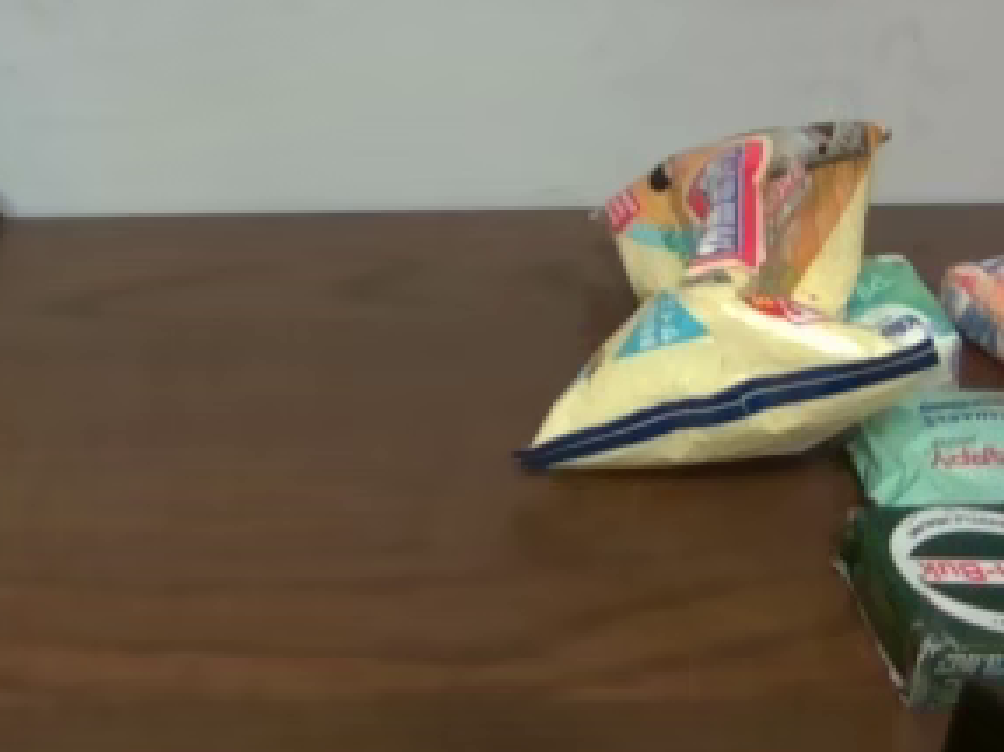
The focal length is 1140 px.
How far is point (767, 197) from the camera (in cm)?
43.2
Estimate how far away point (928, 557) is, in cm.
32.5
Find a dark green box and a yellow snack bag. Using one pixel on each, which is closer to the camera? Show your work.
Dark green box: at (988, 603), depth ≈ 31.0 cm
Yellow snack bag: at (746, 215), depth ≈ 42.2 cm
Depths: 31.0 < 42.2
Answer: dark green box
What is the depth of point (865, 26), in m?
0.571
